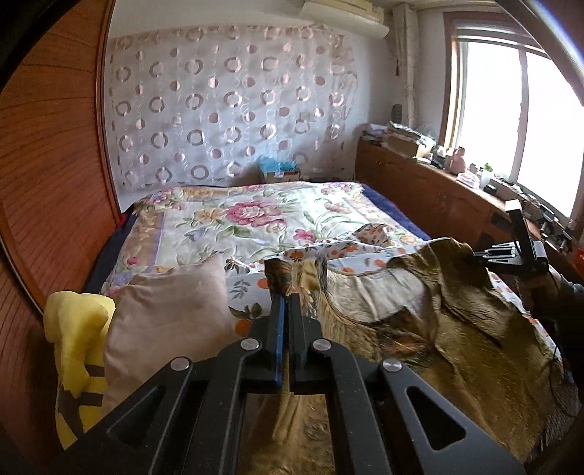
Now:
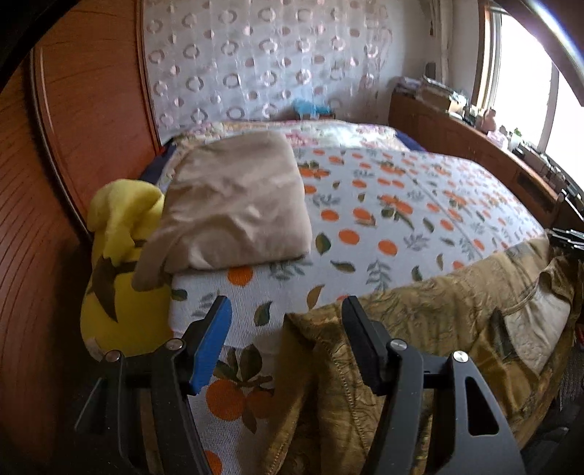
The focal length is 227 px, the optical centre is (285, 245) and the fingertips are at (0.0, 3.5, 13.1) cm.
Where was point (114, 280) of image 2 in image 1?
[78, 410]
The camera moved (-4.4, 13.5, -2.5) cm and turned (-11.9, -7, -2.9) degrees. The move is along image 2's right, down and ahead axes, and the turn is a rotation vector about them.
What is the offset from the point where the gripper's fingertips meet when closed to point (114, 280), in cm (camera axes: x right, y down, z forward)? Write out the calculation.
In image 1: (78, 410)
Lens distortion: too large to triangulate
Depth ~ 24.4 cm
Right of the camera ~ -23.7 cm
Down from the camera ~ 4.8 cm
Offset = (right, down, depth) - fingertips = (-23.7, 4.8, 24.4) - (0.0, 3.5, 13.1) = (-23.7, 1.3, 11.3) cm
Between the fingers? no
